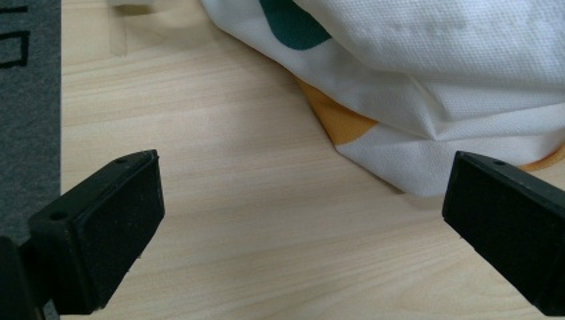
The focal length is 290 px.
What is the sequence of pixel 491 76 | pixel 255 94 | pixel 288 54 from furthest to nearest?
pixel 255 94, pixel 288 54, pixel 491 76

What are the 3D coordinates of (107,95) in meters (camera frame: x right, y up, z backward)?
(-0.099, 0.036, -0.162)

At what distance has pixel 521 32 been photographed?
0.082 metres

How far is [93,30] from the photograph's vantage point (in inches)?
6.78

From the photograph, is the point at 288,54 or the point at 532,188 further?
the point at 288,54

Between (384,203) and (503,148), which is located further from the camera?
(384,203)

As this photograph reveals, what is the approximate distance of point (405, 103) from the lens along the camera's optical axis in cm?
11.7

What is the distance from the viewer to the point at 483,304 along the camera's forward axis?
144 millimetres

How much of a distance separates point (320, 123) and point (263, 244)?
0.241 feet

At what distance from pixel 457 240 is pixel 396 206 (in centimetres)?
3.6

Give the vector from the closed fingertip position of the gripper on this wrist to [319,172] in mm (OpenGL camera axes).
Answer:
(10, 1, -44)

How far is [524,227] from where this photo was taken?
0.222ft

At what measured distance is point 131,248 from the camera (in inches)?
2.97

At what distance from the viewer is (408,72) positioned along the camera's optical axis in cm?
9.9

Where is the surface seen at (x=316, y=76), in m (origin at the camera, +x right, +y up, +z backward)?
(0.016, 0.039, -0.137)

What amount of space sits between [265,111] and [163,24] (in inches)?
3.34

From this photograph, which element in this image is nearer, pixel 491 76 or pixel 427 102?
pixel 491 76

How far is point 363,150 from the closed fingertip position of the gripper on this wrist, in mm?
51

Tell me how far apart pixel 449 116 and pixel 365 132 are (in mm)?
43

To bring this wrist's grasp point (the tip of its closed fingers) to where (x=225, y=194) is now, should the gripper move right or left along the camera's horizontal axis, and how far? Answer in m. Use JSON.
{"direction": "left", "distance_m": 0.039}

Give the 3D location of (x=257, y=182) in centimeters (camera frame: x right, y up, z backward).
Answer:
(-1.3, -1.2, -15.4)

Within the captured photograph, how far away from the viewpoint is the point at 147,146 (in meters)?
0.155

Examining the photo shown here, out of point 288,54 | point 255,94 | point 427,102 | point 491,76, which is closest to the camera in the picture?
point 491,76

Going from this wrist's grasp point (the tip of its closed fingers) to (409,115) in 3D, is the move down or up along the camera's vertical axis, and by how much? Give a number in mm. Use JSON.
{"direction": "up", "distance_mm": 26}

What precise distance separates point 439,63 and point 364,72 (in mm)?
35

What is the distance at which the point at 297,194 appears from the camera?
0.503ft

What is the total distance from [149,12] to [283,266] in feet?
0.555
